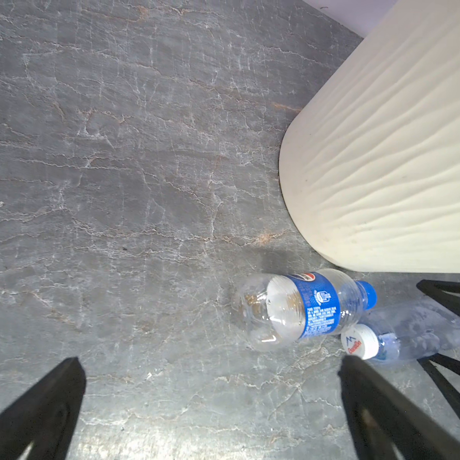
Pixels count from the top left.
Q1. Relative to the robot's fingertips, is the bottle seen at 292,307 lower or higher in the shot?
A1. higher

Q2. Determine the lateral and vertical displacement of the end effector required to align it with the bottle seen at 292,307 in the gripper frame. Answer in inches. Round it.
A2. right: 3, down: 3

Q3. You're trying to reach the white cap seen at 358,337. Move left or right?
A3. right

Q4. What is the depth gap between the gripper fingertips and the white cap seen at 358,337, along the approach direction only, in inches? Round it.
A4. 5

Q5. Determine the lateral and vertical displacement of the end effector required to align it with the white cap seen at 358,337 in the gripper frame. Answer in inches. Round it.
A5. right: 6, down: 5

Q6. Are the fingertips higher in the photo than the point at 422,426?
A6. yes

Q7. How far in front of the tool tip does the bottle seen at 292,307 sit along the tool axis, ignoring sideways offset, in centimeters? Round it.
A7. 11

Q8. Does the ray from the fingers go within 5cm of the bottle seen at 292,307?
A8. no

